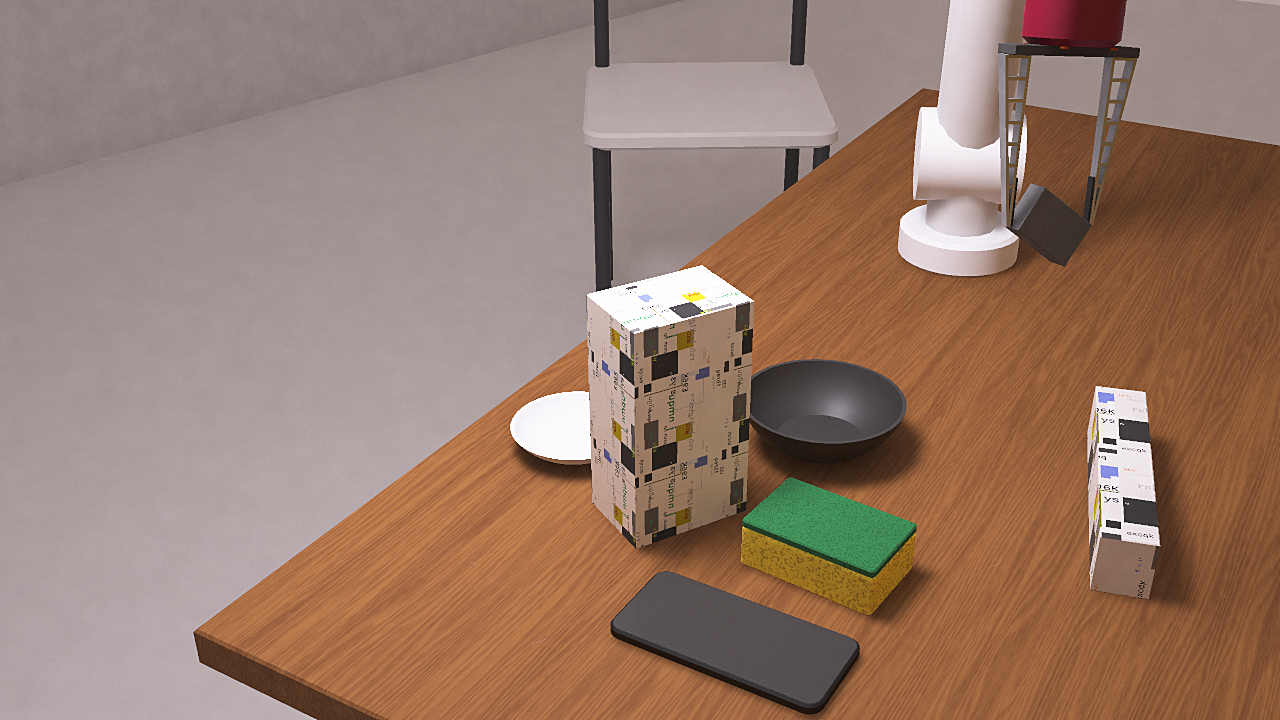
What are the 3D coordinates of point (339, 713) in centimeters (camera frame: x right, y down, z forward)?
(-18.4, 21.7, 82.8)

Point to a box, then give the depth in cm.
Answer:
[1121, 494], 92.7 cm

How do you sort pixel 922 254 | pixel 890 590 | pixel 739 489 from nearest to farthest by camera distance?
1. pixel 890 590
2. pixel 739 489
3. pixel 922 254

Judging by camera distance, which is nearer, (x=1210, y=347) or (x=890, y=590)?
(x=890, y=590)

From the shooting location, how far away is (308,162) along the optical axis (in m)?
3.471

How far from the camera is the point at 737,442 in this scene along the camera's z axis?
955 millimetres

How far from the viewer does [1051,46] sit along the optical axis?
0.788 metres

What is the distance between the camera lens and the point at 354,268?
9.529ft

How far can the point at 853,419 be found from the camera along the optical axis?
3.573ft

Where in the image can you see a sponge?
[828,544]

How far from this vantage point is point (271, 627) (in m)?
0.879

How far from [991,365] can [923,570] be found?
30.9 cm

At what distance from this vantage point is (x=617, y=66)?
2.623 metres

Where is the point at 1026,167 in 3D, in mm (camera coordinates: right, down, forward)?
(458, -228, 1599)

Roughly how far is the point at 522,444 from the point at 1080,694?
44.0 cm

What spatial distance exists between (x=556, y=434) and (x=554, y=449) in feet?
0.073

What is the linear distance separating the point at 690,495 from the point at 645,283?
0.505ft

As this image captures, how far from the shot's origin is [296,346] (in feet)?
8.516

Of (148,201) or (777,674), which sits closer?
(777,674)
